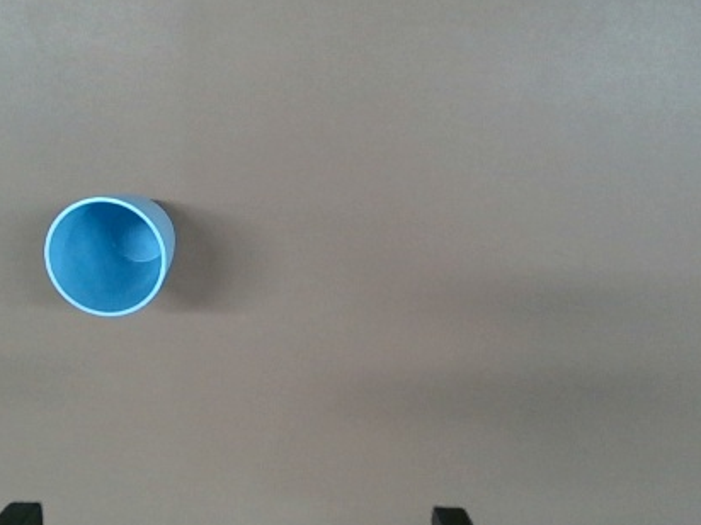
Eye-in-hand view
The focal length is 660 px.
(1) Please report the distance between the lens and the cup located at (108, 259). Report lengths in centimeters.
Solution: Close to 49.8 centimeters.
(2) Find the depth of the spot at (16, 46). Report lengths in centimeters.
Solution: Its depth is about 47.5 centimeters.
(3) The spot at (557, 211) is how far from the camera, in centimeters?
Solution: Looks like 54.4 centimeters.
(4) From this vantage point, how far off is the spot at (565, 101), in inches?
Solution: 20.7 inches, roughly.
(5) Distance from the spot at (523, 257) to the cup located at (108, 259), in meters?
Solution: 0.332 meters or so.
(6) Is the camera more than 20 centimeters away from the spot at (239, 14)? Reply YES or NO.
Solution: YES
